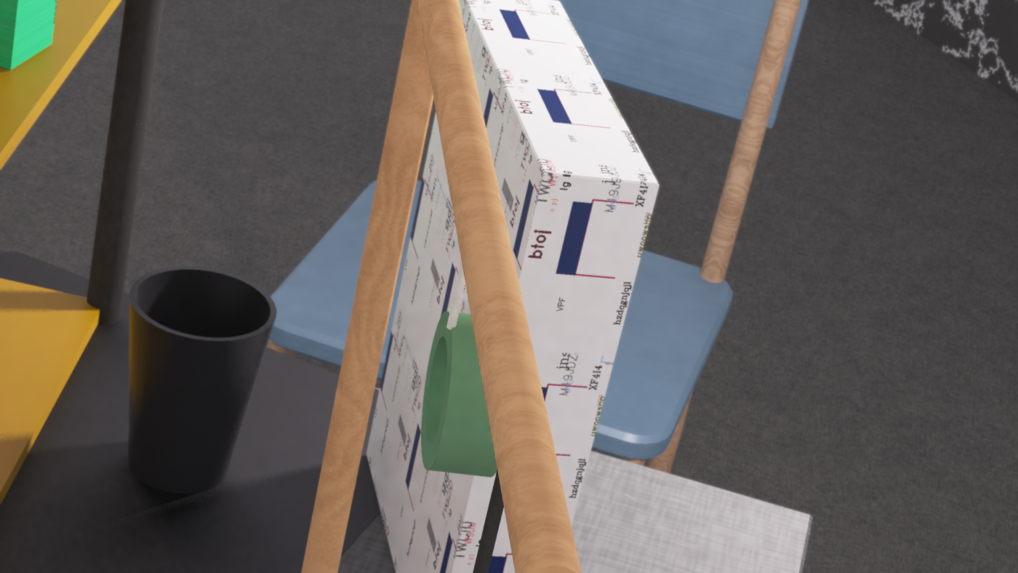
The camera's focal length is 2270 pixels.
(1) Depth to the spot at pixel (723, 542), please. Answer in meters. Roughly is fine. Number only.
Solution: 1.2
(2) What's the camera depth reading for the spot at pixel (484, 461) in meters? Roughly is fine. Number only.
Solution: 0.7
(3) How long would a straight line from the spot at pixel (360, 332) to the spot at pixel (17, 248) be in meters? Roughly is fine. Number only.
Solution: 2.5
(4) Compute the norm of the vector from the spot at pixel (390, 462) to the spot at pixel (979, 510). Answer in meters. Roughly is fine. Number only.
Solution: 2.1
